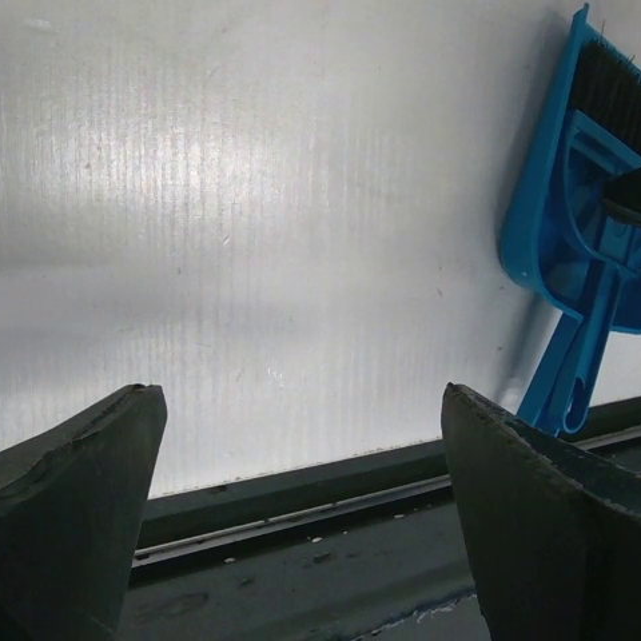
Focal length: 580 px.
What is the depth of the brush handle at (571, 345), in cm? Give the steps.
Real span ≈ 2.3 cm
Edges: (552, 337), (601, 359)
Apparent span = √((601 - 552)² + (359 - 337)²) = 54 px
Distance = focal length × real span / apparent span = 580 × 2.3 / 54 = 24.7 cm
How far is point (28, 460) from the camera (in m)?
0.092
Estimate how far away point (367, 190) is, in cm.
21.4
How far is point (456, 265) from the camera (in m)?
0.244
